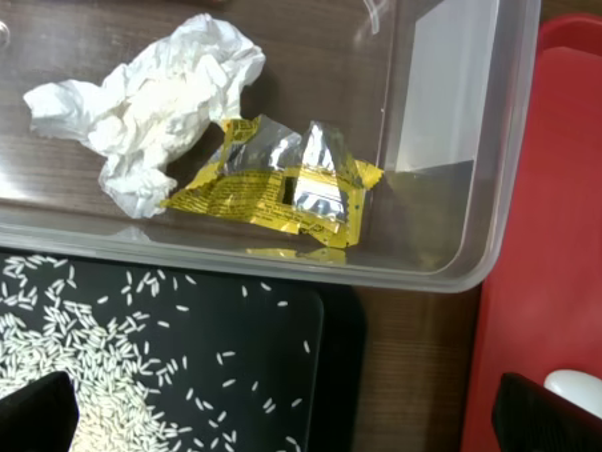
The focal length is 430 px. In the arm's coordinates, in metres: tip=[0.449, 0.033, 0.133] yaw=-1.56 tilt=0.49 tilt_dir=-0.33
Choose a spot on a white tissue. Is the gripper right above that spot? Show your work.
White tissue: pixel (137, 119)
Going straight down, the gripper lands at: (240, 306)
Offset right in the image ≈ -0.049 m
Offset up in the image ≈ 0.088 m
Image right, in the arm's axes = (cos(yaw), sin(yaw)) = (cos(-1.56), sin(-1.56)) = (0.011, -1.000)
Image up, in the arm's axes = (-sin(yaw), cos(yaw)) = (1.000, 0.011)
Move = offset right * image right + offset up * image up = -0.049 * (0.011, -1.000) + 0.088 * (1.000, 0.011) = (0.087, 0.050) m
Target = tip + move = (0.449, 0.033) + (0.087, 0.050) = (0.536, 0.083) m
Distance to move = sqrt(0.087^2 + 0.050^2) = 0.100 m
Lined up (within 0.02 m)? 0.100 >= 0.02, so no
